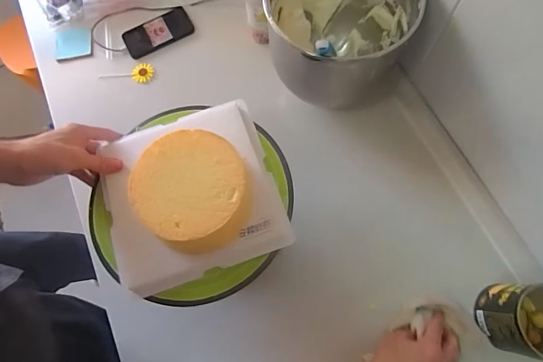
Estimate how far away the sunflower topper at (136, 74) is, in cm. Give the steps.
Edges: (100, 75), (150, 81)
True span ~ 10.6 cm
Apparent span = sqrt((150 - 100)**2 + (81 - 75)**2) = 50 px
Focal length ~ 350 px
Distance from the camera = focal length * true span / apparent span = 350 * 10.6 / 50 = 74.2 cm
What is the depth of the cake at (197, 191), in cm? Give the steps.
Edges: (190, 129), (190, 253)
True span ~ 16.1 cm
Apparent span = 253 - 129 = 124 px
Distance from the camera = focal length * true span / apparent span = 350 * 16.1 / 124 = 45.4 cm
